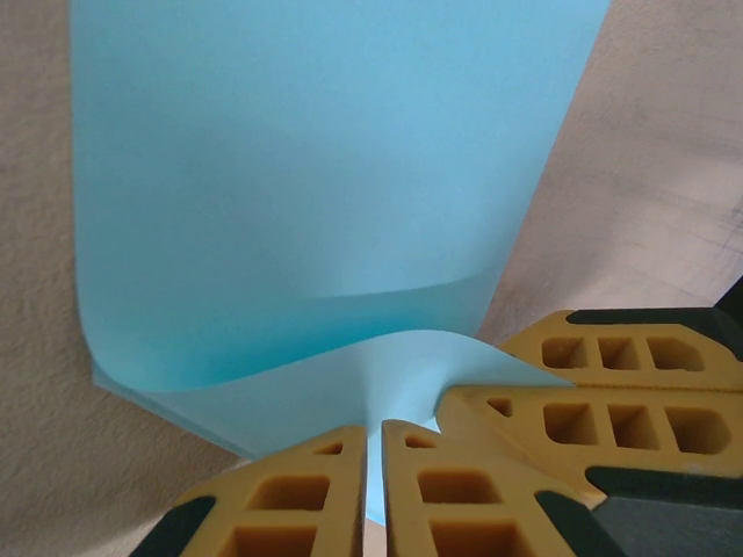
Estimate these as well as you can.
Prompt: Estimate the sideways and vertical offset of the paper seen at (314, 174) from the gripper's line of sight.
Response: left 9 millimetres, up 55 millimetres

Prompt: distance camera the paper seen at (314, 174)
Response: 72 millimetres

